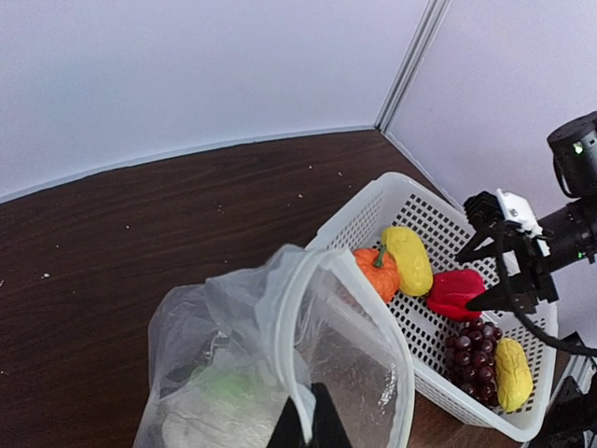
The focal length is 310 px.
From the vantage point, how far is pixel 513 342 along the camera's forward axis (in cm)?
35.1

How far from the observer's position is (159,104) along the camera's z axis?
0.45 metres

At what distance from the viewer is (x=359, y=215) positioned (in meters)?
0.40

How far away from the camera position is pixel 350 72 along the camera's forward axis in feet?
2.00

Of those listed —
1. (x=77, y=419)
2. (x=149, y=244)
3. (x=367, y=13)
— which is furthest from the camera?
(x=367, y=13)

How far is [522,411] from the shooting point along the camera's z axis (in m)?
0.27

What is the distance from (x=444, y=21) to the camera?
1.829ft

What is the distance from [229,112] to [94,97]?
243 mm

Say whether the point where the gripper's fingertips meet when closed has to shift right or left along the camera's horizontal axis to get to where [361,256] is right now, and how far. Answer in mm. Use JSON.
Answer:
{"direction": "right", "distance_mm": 69}

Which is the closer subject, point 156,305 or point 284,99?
point 156,305

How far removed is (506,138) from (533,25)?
24.7 centimetres

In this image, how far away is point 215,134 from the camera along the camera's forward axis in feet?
1.82

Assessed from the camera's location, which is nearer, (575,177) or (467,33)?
(575,177)

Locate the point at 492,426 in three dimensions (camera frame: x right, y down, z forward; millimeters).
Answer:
(189, 195, 238)

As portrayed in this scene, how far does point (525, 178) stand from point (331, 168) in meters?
0.40

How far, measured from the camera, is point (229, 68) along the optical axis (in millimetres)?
469

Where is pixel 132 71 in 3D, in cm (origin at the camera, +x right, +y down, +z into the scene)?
(-26.2, -24.5, 38.2)

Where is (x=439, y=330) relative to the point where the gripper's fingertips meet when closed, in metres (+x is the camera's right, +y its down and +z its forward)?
(0.192, 0.088, 0.319)

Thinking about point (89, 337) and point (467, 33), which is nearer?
point (89, 337)

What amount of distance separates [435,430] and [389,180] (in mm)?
350

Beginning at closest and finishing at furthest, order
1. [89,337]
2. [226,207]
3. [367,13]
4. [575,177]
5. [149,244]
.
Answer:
[575,177]
[89,337]
[149,244]
[226,207]
[367,13]

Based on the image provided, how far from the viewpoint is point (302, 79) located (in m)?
0.56

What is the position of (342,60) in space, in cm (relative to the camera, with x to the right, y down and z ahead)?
(7.5, -35.5, 57.4)

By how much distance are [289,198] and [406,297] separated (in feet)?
0.80

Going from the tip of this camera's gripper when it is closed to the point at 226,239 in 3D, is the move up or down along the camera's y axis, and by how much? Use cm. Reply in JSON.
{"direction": "up", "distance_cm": 4.5}

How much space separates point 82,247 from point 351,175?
1.587 feet

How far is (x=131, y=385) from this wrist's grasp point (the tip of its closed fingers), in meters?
0.29
